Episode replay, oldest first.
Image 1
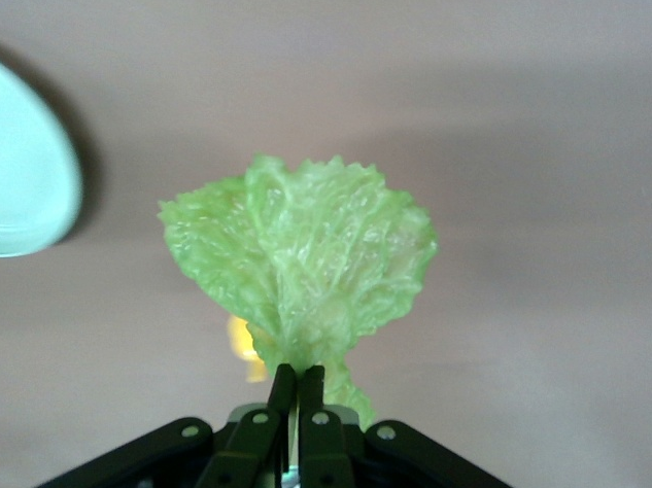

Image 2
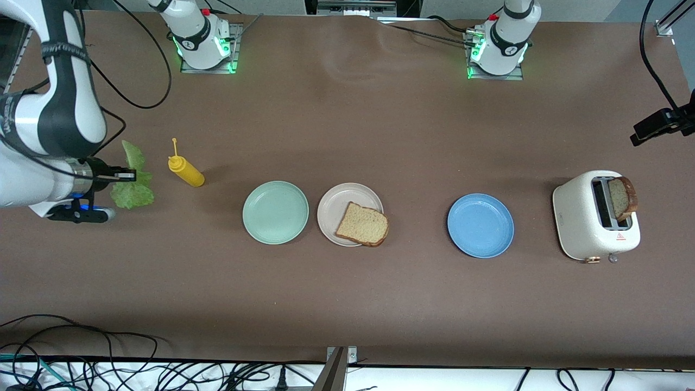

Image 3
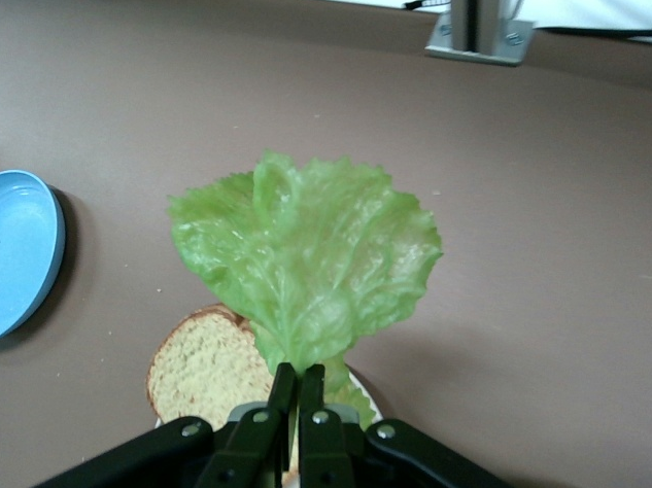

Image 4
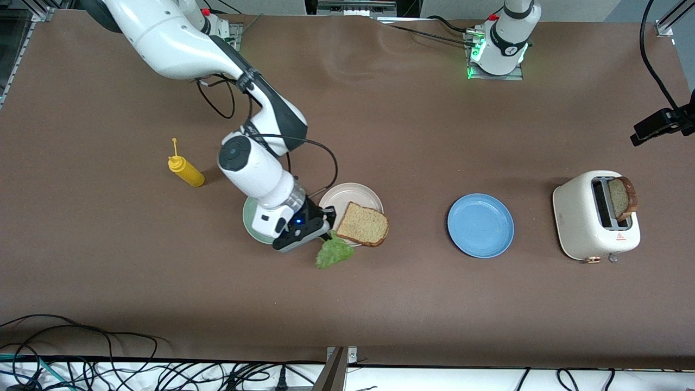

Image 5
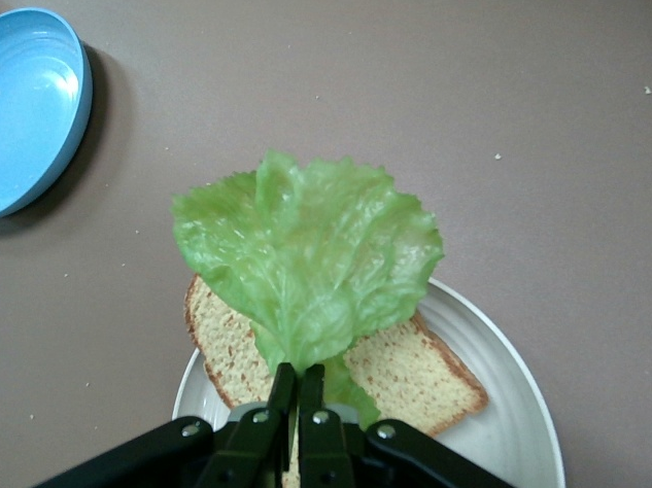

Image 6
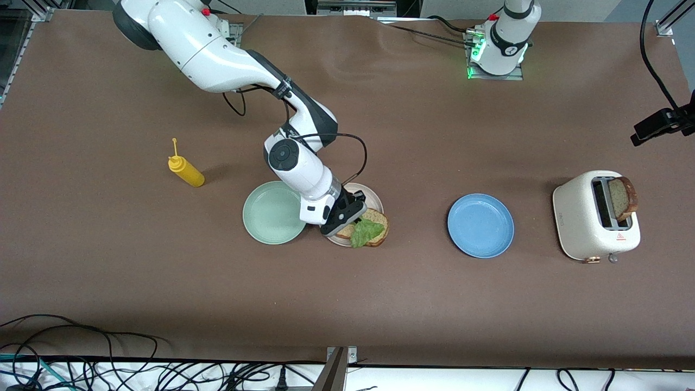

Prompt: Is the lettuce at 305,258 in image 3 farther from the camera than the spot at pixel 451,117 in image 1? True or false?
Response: False

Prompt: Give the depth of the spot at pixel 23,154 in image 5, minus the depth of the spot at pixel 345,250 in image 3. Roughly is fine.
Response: 19 centimetres

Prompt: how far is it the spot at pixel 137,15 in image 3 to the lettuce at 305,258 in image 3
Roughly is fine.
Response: 52 centimetres

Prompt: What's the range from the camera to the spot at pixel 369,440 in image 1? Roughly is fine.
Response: 11 centimetres

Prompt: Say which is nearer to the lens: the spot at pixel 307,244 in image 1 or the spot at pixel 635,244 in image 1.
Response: The spot at pixel 307,244 in image 1

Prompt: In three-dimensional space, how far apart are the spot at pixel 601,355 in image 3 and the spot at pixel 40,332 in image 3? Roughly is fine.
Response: 51 centimetres

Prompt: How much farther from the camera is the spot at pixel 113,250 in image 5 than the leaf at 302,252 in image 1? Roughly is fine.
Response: 16 centimetres

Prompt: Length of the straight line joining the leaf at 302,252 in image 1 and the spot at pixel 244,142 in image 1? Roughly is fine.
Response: 24 centimetres

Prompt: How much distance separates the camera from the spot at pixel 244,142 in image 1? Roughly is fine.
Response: 35 centimetres

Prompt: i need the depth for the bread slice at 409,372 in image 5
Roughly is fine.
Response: 19 centimetres

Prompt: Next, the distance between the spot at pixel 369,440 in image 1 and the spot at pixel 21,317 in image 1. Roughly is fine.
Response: 50 centimetres

